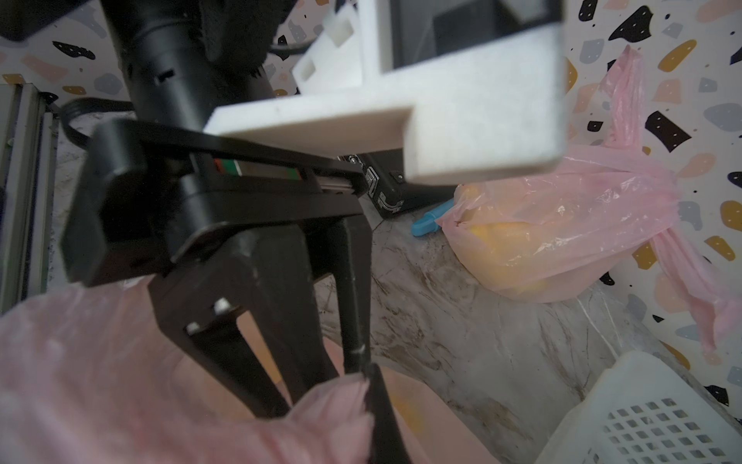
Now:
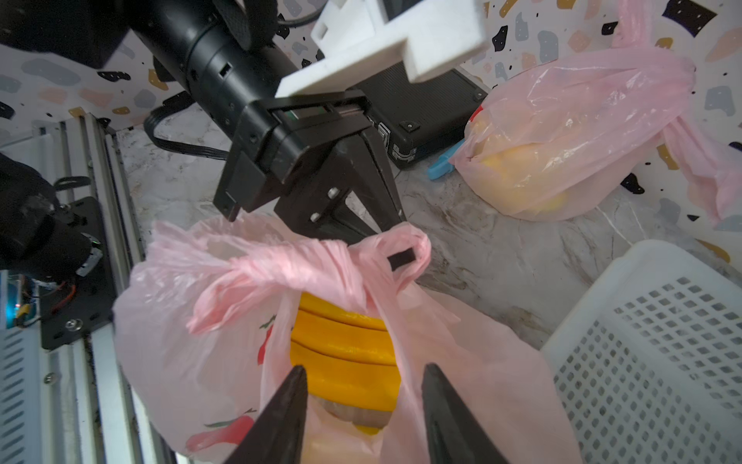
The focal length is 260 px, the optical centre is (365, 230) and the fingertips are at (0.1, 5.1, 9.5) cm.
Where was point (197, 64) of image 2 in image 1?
[138, 58]
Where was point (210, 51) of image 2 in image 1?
[160, 48]
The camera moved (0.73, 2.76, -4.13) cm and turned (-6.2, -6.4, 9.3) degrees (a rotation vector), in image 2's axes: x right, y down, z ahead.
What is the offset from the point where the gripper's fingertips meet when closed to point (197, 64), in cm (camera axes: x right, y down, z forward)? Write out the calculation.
Same point in image 1: (138, 58)
Lens distortion: small
With the camera's turn undone = (138, 58) rotated by (6.2, 6.4, -9.3) degrees = (146, 71)
Shift in x = 146 - 197 = -51 px
Pixels from centre = 146 - 365 = -219 px
Depth = (focal length * move right - pixels from centre * move ahead) / shift = (260 * 0.73 - (-219) * (-4.13)) / (-51) = (189.8 - 904.47) / (-51) = -714.67 / (-51) = 14.0 cm
Right of the camera ~ -9.1 cm
Down from the camera ~ -8.3 cm
From the fingertips = (right, down, depth) - fingertips = (-9.1, -8.3, 14.0) - (0.1, 5.1, 9.5) = (-9.2, -13.4, 4.5) cm
Between the fingers? no
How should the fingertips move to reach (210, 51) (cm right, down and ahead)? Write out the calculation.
Same point in image 1: (160, 48)
Lens distortion: small
With the camera's turn undone = (160, 48) rotated by (6.2, 6.4, -9.3) degrees = (163, 55)
Shift in x = 163 - 210 = -47 px
Pixels from centre = 163 - 365 = -202 px
Depth = (focal length * move right - pixels from centre * move ahead) / shift = (260 * 0.73 - (-202) * (-4.13)) / (-47) = (189.8 - 834.26) / (-47) = -644.46 / (-47) = 13.7 cm
Right of the camera ~ -8.2 cm
Down from the camera ~ -8.8 cm
From the fingertips = (right, down, depth) - fingertips = (-8.2, -8.8, 13.7) - (0.1, 5.1, 9.5) = (-8.3, -13.9, 4.2) cm
Between the fingers? no
